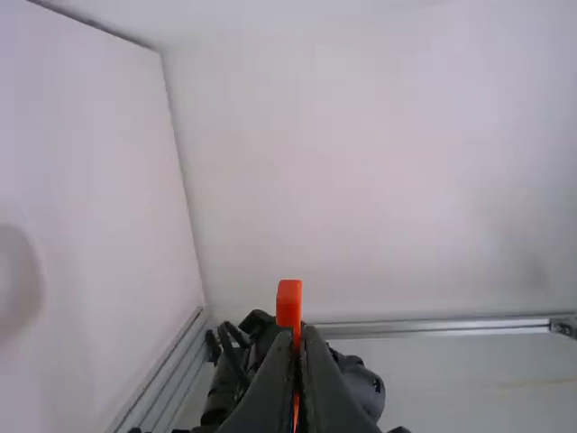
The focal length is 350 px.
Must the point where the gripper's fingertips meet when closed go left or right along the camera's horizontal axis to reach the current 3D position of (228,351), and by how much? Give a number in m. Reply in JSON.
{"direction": "left", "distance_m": 0.066}

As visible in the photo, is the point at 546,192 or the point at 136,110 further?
the point at 546,192

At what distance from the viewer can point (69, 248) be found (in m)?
0.537

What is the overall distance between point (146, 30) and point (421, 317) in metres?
0.986

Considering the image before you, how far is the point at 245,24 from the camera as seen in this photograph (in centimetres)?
77.8

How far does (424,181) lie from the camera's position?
90.3 cm

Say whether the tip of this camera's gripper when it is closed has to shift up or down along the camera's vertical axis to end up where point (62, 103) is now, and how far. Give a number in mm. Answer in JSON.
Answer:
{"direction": "up", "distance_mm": 217}

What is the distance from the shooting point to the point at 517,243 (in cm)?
92.4

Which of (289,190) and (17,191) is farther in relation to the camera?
(289,190)

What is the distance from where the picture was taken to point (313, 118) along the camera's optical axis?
0.889 m

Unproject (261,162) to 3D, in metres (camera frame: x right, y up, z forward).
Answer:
(-0.091, 0.151, 0.930)

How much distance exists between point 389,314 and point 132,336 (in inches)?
26.30

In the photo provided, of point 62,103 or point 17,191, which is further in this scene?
point 62,103

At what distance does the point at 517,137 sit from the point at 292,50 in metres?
0.592

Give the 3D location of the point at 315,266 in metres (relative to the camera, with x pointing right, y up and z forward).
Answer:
(0.053, -0.130, 0.988)

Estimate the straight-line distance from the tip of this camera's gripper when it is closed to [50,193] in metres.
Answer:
0.553

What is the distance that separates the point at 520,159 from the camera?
0.870 metres

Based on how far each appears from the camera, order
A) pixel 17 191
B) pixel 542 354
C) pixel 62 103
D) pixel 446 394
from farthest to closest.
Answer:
pixel 542 354 → pixel 446 394 → pixel 62 103 → pixel 17 191

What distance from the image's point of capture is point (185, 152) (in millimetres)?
946

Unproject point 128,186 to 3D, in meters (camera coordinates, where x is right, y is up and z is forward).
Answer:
(-0.338, 0.068, 0.706)

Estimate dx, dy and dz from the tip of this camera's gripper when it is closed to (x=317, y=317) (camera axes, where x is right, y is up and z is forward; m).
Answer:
(0.062, -0.251, 0.929)

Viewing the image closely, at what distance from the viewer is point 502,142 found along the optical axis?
86.4 centimetres

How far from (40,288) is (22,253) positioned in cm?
4.7

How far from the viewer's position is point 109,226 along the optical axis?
0.635m

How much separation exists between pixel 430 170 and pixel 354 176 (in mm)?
192

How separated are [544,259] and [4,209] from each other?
1148 millimetres

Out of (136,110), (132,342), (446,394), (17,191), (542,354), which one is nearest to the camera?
(17,191)
